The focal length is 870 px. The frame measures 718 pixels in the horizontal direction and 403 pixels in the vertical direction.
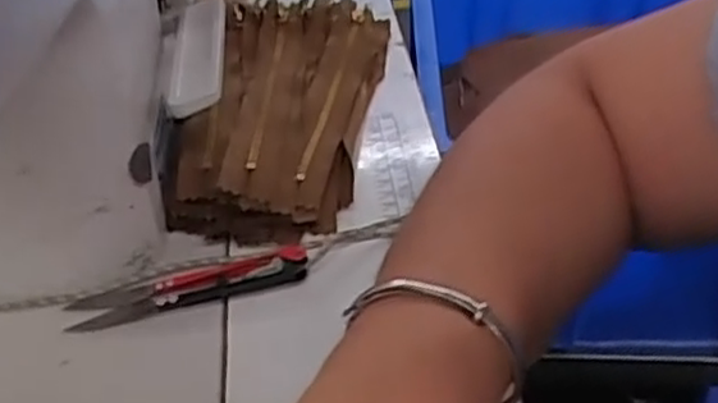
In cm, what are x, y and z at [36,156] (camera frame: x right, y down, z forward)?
(-12.9, -1.8, 33.8)

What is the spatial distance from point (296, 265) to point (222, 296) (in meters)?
0.035

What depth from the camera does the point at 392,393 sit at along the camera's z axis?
0.836 feet

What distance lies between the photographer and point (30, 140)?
13.09 inches

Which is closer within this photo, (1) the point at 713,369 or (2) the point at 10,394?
(2) the point at 10,394

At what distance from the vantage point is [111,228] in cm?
36.9

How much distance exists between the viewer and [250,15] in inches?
21.54

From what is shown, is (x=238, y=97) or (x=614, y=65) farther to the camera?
(x=238, y=97)

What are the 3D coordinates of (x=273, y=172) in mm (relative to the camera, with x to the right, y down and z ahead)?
(-41, -14, 418)

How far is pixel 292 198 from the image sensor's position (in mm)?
410

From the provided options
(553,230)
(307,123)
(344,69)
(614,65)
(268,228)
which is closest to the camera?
(553,230)

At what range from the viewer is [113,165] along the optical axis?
1.164ft

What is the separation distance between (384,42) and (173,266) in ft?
0.764

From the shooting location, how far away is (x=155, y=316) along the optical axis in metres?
0.362

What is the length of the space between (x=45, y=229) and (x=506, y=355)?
0.655ft

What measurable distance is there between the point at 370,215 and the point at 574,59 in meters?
0.113

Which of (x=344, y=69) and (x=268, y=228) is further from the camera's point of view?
(x=344, y=69)

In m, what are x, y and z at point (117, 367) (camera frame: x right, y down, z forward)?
(-0.098, 0.068, 0.344)

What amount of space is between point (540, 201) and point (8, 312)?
0.230 m

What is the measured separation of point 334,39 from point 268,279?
20.9 cm

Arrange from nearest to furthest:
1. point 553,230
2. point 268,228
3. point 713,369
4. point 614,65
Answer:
point 553,230, point 614,65, point 268,228, point 713,369

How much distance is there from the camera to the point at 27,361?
0.346 m

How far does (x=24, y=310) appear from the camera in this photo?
1.217 feet
